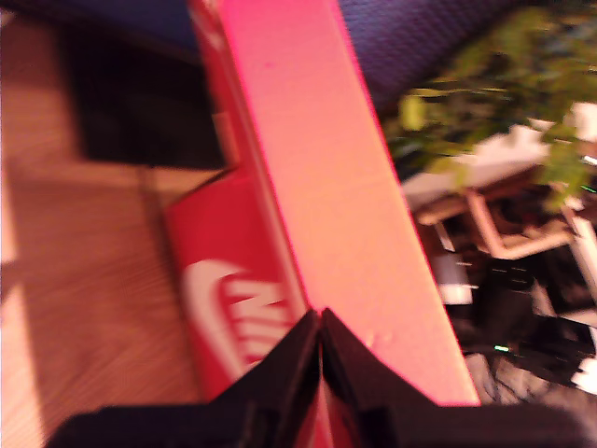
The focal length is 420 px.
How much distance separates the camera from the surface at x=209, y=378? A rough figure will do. 375 millimetres
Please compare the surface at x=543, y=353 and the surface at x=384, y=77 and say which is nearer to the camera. the surface at x=543, y=353
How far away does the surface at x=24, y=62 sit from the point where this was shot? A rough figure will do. 360 millimetres
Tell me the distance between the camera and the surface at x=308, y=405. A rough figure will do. 103 millimetres
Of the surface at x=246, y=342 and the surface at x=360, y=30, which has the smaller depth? the surface at x=246, y=342
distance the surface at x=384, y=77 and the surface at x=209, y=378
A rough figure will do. 427 millimetres
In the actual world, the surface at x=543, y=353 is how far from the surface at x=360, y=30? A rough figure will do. 403 millimetres
